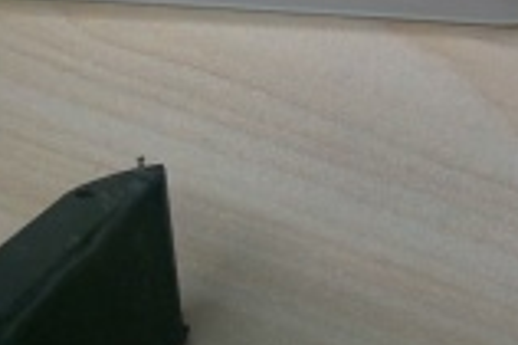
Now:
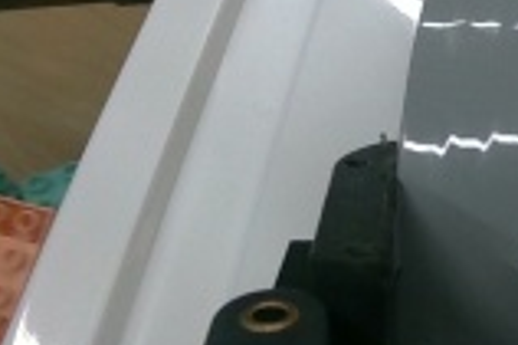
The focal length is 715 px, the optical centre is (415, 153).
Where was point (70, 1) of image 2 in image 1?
out of view
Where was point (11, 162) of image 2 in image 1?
out of view
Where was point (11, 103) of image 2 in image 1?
out of view
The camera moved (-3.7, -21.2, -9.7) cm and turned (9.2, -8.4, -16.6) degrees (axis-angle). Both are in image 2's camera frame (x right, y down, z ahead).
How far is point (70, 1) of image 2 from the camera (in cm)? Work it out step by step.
Same point in image 1: out of view, so can't triangulate
Depth ≈ 29.0 cm
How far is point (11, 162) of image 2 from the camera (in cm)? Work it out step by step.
Same point in image 1: out of view, so can't triangulate
Depth ≈ 33.7 cm
